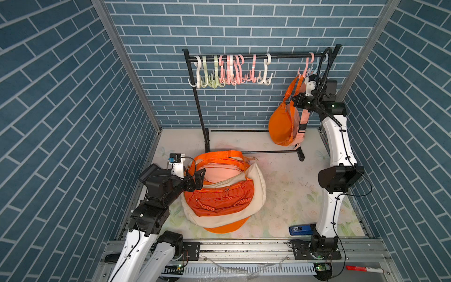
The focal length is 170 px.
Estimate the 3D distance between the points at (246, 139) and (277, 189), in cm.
39.0
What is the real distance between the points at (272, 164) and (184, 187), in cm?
60.5
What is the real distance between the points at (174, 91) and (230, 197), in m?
0.71
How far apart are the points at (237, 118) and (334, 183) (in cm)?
76.7
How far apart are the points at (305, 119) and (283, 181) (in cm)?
35.9
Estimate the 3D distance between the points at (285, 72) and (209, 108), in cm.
51.0
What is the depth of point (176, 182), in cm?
57.3
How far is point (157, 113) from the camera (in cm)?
117.4
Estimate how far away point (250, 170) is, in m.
0.82
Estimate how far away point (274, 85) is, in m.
1.01
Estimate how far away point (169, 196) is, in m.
0.55
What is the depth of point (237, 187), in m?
0.76
